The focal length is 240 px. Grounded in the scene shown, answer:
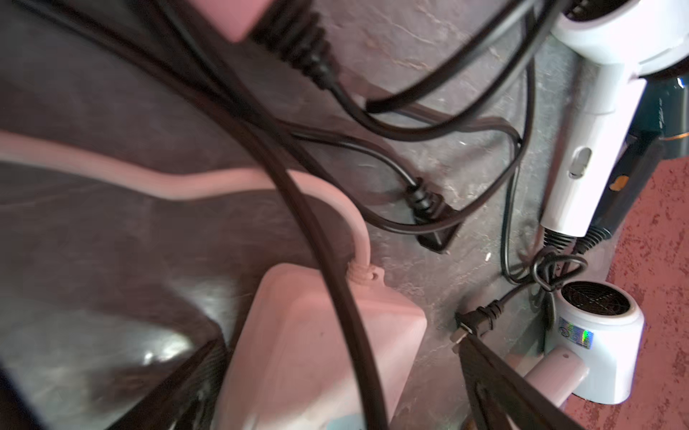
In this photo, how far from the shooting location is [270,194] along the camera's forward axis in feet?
0.316

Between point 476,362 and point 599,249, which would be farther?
point 599,249

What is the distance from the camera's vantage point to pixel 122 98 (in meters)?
0.069

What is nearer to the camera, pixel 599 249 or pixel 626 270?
pixel 599 249

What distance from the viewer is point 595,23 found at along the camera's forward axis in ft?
0.493

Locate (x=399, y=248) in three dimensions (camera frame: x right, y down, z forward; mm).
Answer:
(34, 19, 142)

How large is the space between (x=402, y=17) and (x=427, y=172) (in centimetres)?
7.3

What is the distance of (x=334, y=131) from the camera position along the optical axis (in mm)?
106

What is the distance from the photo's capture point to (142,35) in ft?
0.223

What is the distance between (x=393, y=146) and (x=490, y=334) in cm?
20.8

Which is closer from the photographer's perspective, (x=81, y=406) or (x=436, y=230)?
(x=81, y=406)

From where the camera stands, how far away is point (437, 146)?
5.60 inches

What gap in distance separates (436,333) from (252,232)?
0.155m

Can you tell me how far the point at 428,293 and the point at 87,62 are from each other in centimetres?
18.5

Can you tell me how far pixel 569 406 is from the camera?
50.5 centimetres

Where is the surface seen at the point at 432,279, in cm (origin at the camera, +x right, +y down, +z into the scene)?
(6.2, 4.2, 16.4)

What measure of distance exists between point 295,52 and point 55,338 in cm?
10.8

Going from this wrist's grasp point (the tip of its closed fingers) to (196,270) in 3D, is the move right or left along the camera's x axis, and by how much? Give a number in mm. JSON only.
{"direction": "left", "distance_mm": 53}

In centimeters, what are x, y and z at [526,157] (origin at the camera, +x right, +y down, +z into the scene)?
(15.4, -4.4, 20.2)

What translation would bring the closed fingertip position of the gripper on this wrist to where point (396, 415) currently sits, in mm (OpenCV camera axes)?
(39, 84, 76)

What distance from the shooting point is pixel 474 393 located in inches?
3.38

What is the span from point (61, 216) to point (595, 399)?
0.430 meters

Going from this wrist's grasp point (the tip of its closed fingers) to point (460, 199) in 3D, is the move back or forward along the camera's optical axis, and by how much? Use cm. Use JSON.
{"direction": "forward", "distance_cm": 6.9}

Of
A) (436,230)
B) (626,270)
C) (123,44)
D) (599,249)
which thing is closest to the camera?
(123,44)

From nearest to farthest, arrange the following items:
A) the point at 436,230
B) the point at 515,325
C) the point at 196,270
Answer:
the point at 196,270
the point at 436,230
the point at 515,325

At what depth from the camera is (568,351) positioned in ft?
0.832

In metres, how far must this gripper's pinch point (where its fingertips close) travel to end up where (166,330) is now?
0.064
